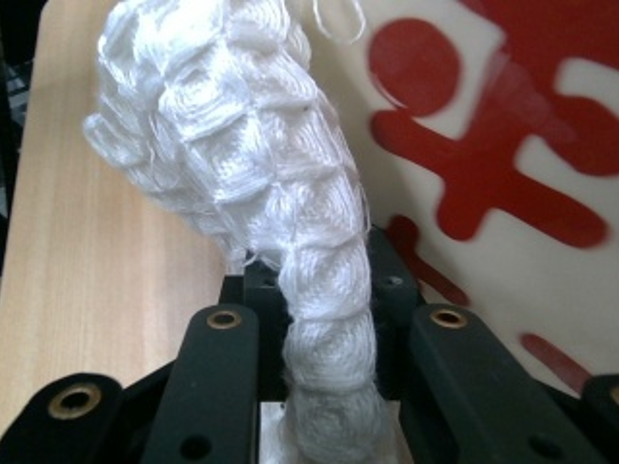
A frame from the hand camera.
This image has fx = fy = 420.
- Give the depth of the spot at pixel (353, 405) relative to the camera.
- 7.6 centimetres
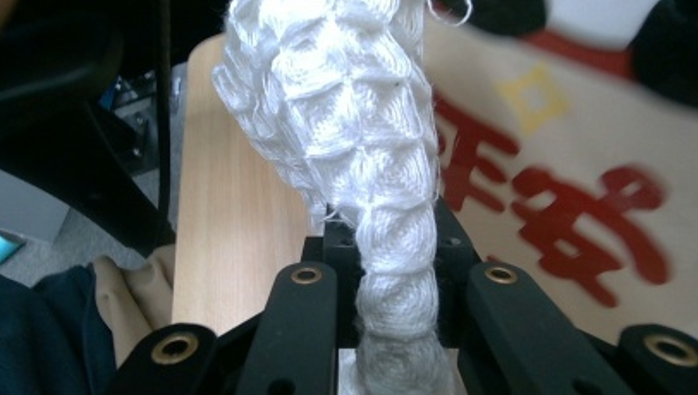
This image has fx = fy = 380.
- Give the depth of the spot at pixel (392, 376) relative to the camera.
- 7.6 centimetres
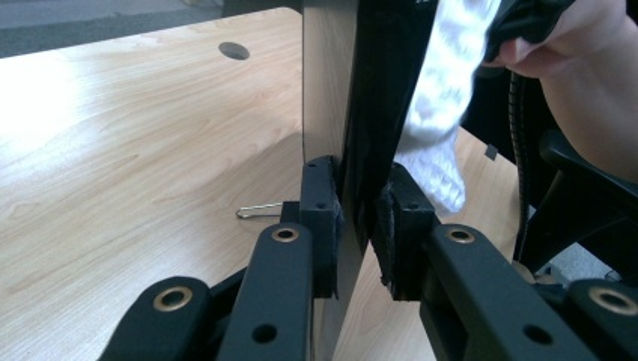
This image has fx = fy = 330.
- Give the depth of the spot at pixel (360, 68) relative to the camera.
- 6.2 centimetres
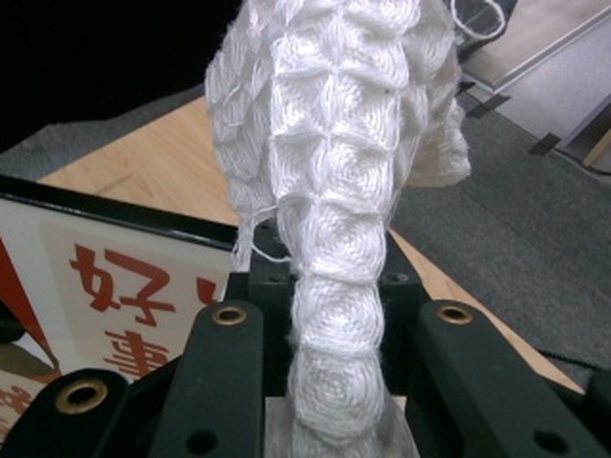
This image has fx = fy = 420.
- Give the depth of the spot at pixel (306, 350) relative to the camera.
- 7.2 centimetres
